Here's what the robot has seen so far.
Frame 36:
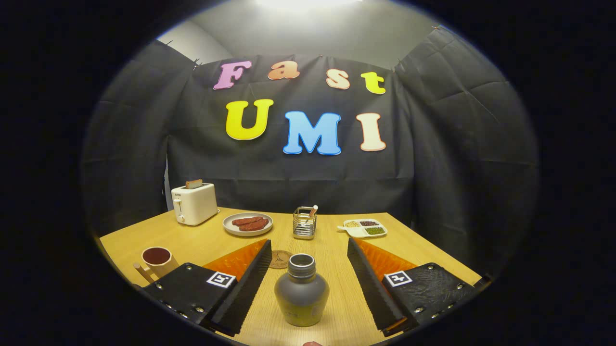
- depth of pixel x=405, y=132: 81.6 cm
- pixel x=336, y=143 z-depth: 85.4 cm
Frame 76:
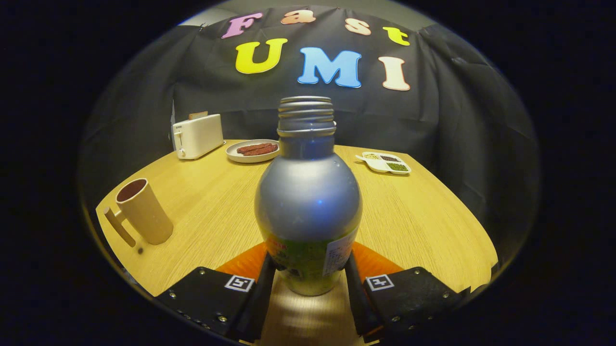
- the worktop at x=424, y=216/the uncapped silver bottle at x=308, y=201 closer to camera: the uncapped silver bottle
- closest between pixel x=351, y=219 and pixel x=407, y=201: pixel x=351, y=219
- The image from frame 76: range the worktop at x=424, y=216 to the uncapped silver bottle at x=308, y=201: 29.4 cm
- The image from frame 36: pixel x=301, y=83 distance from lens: 85.1 cm
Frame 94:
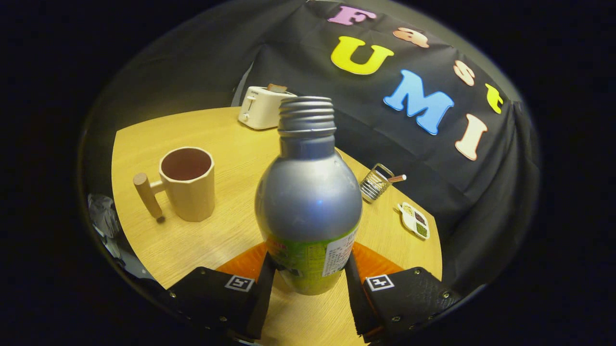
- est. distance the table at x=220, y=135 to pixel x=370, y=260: 53.9 cm
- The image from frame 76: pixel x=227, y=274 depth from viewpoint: 6.9 cm
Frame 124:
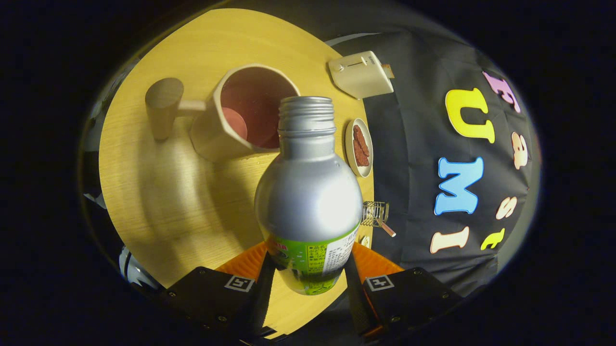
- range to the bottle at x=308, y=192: 7.0 cm
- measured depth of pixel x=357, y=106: 57.2 cm
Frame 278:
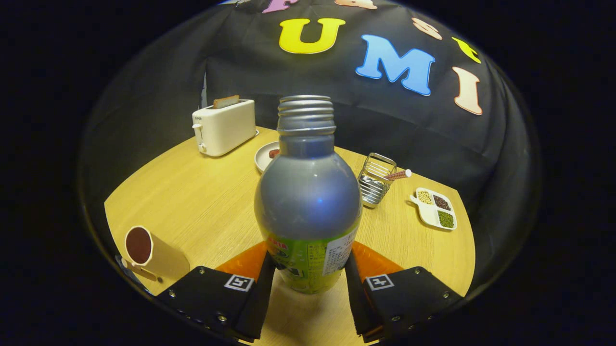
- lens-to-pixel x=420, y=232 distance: 28.0 cm
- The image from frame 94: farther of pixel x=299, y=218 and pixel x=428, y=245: pixel x=428, y=245
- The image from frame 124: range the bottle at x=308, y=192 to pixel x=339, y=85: 50.5 cm
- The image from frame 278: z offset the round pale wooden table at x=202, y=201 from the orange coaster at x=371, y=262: 20.0 cm
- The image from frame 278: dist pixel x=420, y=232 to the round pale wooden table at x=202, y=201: 51.0 cm
